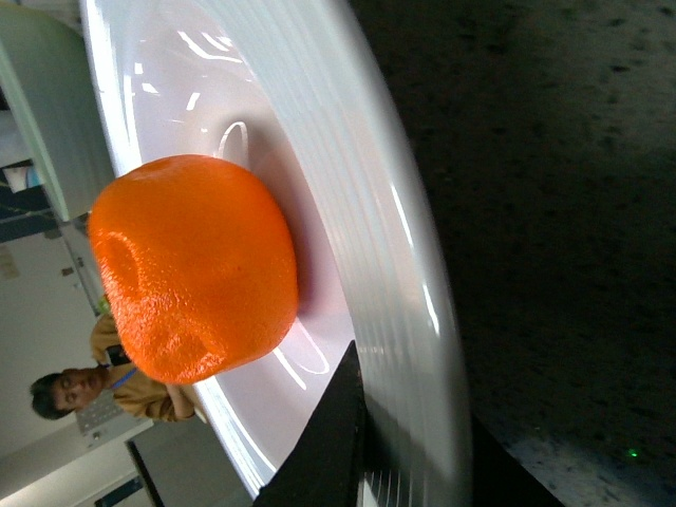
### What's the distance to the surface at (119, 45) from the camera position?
about 153 millimeters

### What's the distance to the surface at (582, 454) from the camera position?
about 96 millimeters

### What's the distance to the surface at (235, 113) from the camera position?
about 138 millimeters

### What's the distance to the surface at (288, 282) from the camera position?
about 131 millimeters

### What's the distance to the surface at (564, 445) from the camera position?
about 99 millimeters

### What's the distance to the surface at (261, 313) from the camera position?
about 123 millimeters

